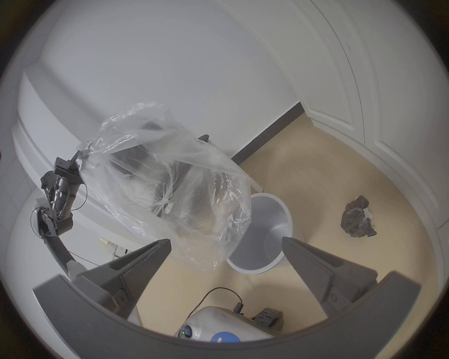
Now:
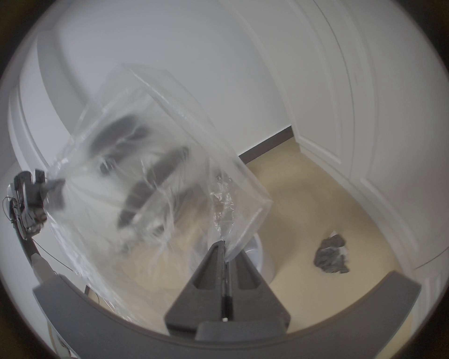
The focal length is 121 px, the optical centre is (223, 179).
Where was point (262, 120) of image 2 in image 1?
[271, 101]
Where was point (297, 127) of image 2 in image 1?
[306, 102]
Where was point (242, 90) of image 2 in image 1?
[245, 76]
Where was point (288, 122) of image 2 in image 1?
[296, 98]
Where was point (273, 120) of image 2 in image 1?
[281, 98]
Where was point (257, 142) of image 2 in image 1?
[269, 123]
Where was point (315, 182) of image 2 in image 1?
[332, 152]
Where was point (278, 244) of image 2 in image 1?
[304, 216]
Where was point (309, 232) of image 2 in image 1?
[333, 201]
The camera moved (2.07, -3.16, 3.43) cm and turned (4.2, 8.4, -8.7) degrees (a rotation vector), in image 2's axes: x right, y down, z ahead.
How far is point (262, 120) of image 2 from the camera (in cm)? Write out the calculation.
Same point in image 1: (271, 101)
Lens distortion: too large to triangulate
Depth: about 75.2 cm
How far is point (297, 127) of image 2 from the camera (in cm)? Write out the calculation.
Same point in image 1: (306, 102)
Lens distortion: too large to triangulate
Depth: about 53.1 cm
